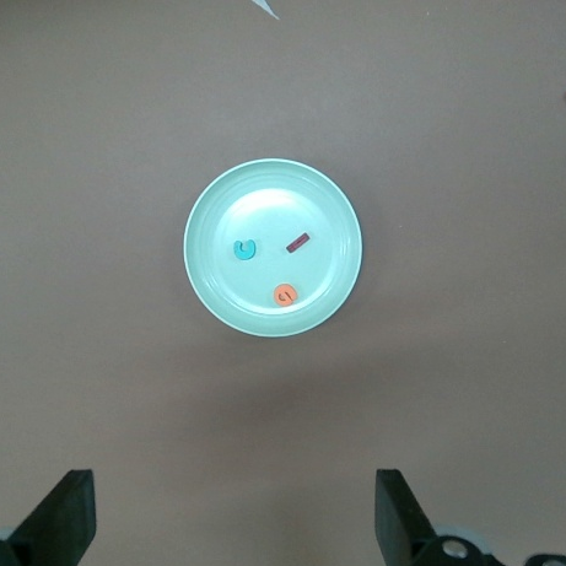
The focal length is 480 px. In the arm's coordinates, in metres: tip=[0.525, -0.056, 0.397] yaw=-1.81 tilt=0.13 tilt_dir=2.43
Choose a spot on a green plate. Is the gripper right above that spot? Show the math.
Green plate: at (267, 203)
Spot straight below the gripper: (277, 284)
Error right in the picture ≈ -0.010 m
Error up in the picture ≈ 0.093 m
Picture right, in the arm's axes = (cos(yaw), sin(yaw)) = (cos(-1.81), sin(-1.81)) = (-0.237, -0.972)
Picture up, in the arm's axes = (-sin(yaw), cos(yaw)) = (0.972, -0.237)
Move = error right * picture right + error up * picture up = -0.010 * (-0.237, -0.972) + 0.093 * (0.972, -0.237) = (0.093, -0.012) m
New position = tip + move = (0.525, -0.056) + (0.093, -0.012) = (0.618, -0.068) m
Length of the move = sqrt(0.093^2 + (-0.012)^2) = 0.094 m
Lined up (within 0.02 m)? 0.094 >= 0.02, so no
